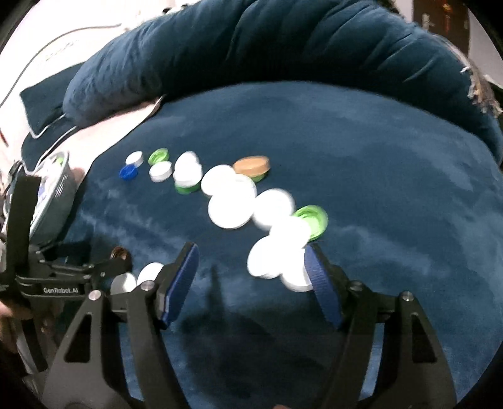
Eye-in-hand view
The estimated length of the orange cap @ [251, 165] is 1.5 inches.
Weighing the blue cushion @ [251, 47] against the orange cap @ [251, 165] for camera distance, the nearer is the orange cap.
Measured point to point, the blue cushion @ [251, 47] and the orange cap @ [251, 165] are 13.2 inches apart.
